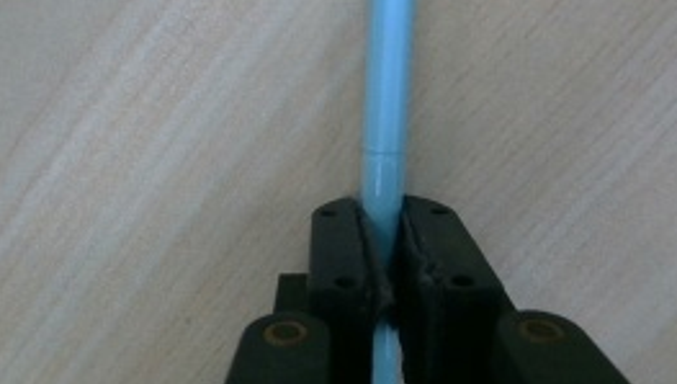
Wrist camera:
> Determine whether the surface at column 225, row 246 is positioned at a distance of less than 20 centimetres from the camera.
yes
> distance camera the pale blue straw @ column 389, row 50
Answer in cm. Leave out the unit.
10
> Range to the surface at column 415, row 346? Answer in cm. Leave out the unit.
8
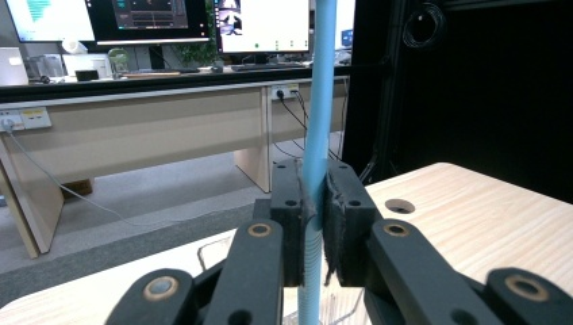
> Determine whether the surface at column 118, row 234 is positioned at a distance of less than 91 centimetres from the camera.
no
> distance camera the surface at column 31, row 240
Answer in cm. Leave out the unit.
134
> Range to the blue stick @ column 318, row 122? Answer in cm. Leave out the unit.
9
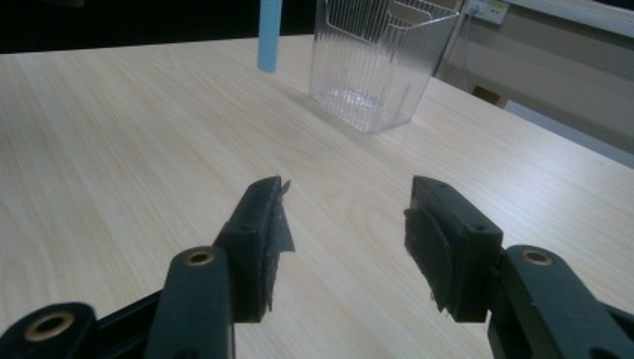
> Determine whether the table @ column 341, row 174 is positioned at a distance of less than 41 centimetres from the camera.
yes
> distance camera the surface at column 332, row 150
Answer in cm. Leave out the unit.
30
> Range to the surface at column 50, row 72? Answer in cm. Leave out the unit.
32
